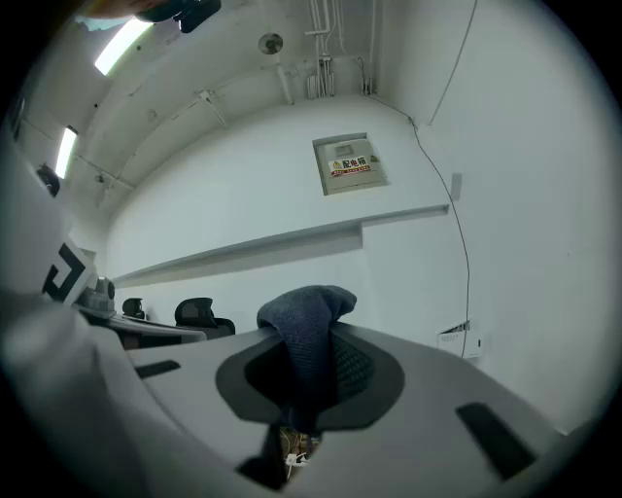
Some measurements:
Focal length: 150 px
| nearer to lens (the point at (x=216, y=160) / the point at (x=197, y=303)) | The point at (x=197, y=303). |
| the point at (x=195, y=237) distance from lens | 39.2 inches. |
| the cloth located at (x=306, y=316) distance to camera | 3.4 inches. |
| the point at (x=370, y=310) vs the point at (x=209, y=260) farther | The point at (x=209, y=260). |
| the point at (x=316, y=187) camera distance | 37.0 inches. |
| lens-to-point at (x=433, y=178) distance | 33.5 inches. |
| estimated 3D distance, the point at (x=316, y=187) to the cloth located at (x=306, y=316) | 38.0 inches. |
